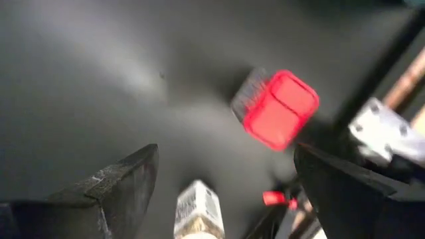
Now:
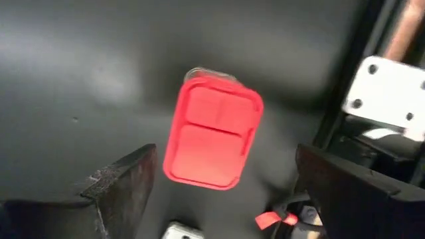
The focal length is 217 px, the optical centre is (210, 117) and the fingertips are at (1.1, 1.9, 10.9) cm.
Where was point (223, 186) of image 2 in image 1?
[276, 146]
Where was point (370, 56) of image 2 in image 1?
[375, 99]
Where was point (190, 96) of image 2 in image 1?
[282, 82]
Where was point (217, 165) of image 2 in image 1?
[279, 129]
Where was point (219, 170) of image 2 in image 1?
[281, 134]
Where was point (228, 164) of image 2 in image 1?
[287, 132]
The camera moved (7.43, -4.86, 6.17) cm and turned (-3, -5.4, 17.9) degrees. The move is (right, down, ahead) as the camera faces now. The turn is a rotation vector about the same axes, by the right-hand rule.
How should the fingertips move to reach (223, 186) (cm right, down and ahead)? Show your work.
Match in image 1: (276, 146)
Lens distortion: small
Without the rotation = (276, 146) rotated by (3, 5.4, -17.9) degrees = (303, 110)
Shift in x = 303 - 223 = 80 px
Pixels from centre = 303 - 210 = 93 px
Depth = (focal length × move right - pixels from centre × move ahead) / shift = (217 × 7.43 - 93 × 6.17) / 80 = (1612.31 - 573.81) / 80 = 1038.5 / 80 = 13.0 cm
Right of the camera = (x - centre x) × depth / focal length = (223 - 210) × 13.0 / 217 = 0.8 cm
Down from the camera = (y - centre y) × depth / focal length = (186 - 117) × 13.0 / 217 = 4.1 cm
Offset = (right, down, depth) - fingertips = (0.8, 4.1, 13.0) - (1.1, 1.9, 10.9) = (-0.3, 2.2, 2.1) cm
Would the fingertips close on that exact spot? no
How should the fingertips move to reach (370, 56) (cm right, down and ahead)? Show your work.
Match in image 1: (375, 99)
Lens distortion: small
Without the rotation = (375, 99) rotated by (3, 5.4, -17.9) degrees = (395, 28)
Shift in y = 28 - 56 = -28 px
Pixels from centre = 28 - 117 = -89 px
Depth = (focal length × move down - pixels from centre × move ahead) / shift = (217 × (-4.86) - (-89) × 6.17) / (-28) = (-1054.62 - (-549.13)) / (-28) = -505.49 / (-28) = 18.1 cm
Right of the camera ≈ 13.5 cm
Down from the camera ≈ -5.2 cm
Offset = (right, down, depth) - fingertips = (13.5, -5.2, 18.1) - (1.1, 1.9, 10.9) = (12.4, -7.1, 7.2) cm
Would the fingertips close on that exact spot? no
